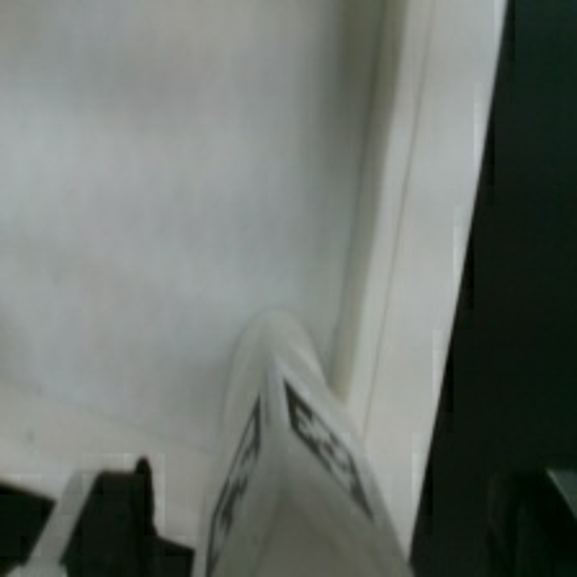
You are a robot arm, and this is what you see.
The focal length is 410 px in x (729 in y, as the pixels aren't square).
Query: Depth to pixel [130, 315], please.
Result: 141 millimetres
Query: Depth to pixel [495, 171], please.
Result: 147 millimetres
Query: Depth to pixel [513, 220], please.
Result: 149 millimetres
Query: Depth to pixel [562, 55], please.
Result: 144 millimetres
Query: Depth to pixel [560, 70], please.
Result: 145 millimetres
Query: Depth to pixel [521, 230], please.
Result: 150 millimetres
